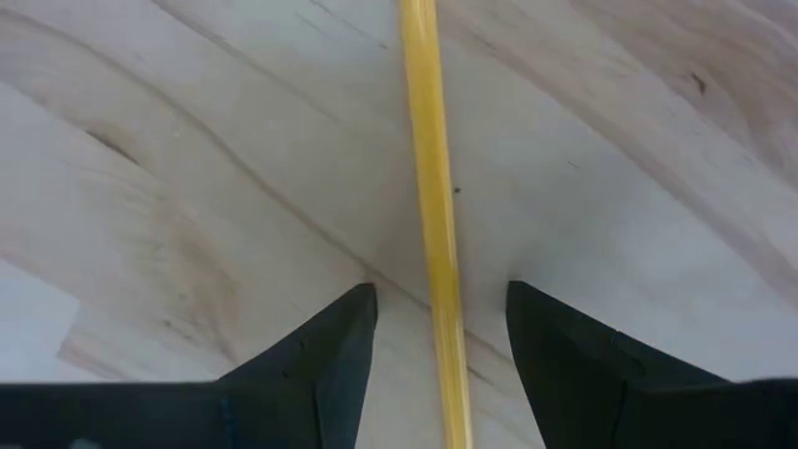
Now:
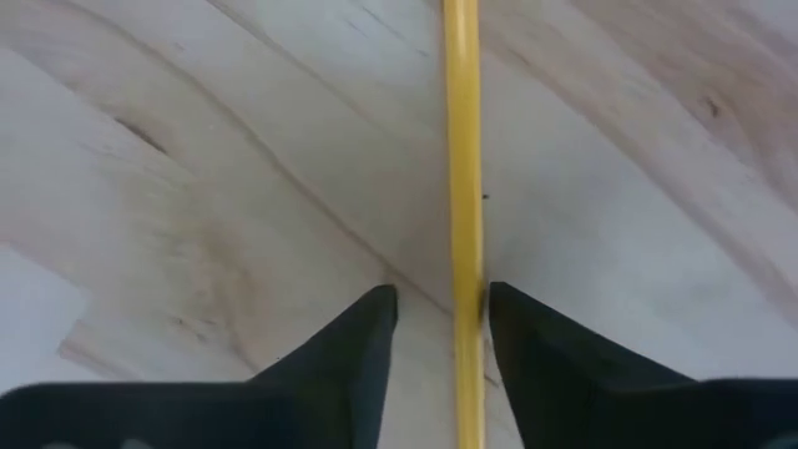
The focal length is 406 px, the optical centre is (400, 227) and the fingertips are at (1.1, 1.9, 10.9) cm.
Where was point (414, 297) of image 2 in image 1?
[394, 294]
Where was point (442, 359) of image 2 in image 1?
[423, 352]
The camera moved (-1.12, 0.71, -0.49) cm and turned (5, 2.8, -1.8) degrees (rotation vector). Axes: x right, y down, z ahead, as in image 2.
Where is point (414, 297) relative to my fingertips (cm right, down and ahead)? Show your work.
Same point in image 1: (394, 294)
Lens distortion: small
With the camera's turn undone = (394, 294) rotated by (-5, -2.8, 1.8) degrees = (371, 331)
Parallax in x = 371 − 414 = -43 px
Pixels from centre = 371 − 400 = -29 px
Depth = (focal length × move right − pixels from centre × move ahead) / parallax = (406 × (-1.12) − (-29) × (-0.49)) / (-43) = (-454.72 − 14.21) / (-43) = -468.93 / (-43) = 10.9 cm
Right of the camera = (x − centre x) × depth / focal length = (414 − 400) × 10.9 / 406 = 0.4 cm
Down from the camera = (y − centre y) × depth / focal length = (297 − 227) × 10.9 / 406 = 1.9 cm
Offset = (right, down, depth) − fingertips = (0.4, 1.9, 10.9) − (1.1, 1.9, 10.9) = (-0.7, 0.0, 0.0) cm
Is that point where the fingertips would close? yes
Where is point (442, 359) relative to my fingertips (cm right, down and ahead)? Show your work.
Same point in image 1: (423, 352)
Lens distortion: small
With the camera's turn undone = (423, 352) rotated by (-5, -2.8, 1.8) degrees = (399, 392)
Parallax in x = 399 − 442 = -43 px
Pixels from centre = 399 − 400 = -1 px
Depth = (focal length × move right − pixels from centre × move ahead) / parallax = (406 × (-1.12) − (-1) × (-0.49)) / (-43) = (-454.72 − 0.49) / (-43) = -455.21 / (-43) = 10.6 cm
Right of the camera = (x − centre x) × depth / focal length = (442 − 400) × 10.6 / 406 = 1.1 cm
Down from the camera = (y − centre y) × depth / focal length = (359 − 227) × 10.6 / 406 = 3.4 cm
Offset = (right, down, depth) − fingertips = (1.1, 3.4, 10.6) − (1.1, 1.9, 10.9) = (0.0, 1.5, -0.3) cm
Is that point where the fingertips would close? maybe
